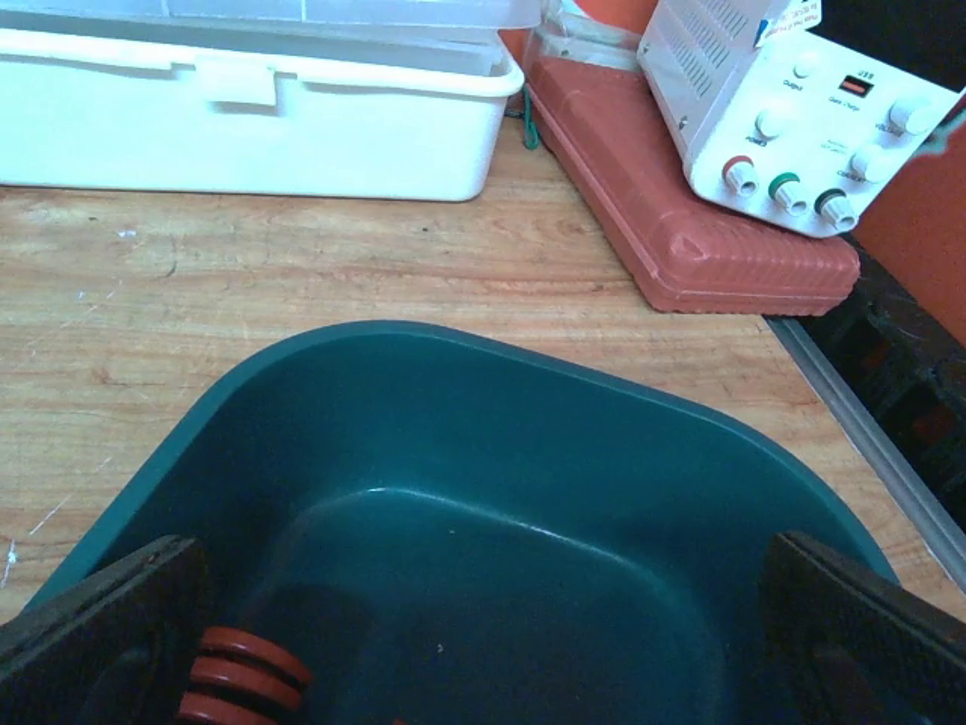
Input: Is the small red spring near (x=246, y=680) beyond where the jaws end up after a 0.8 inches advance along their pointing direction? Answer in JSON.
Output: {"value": false}
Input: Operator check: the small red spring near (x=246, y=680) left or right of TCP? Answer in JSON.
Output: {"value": "left"}
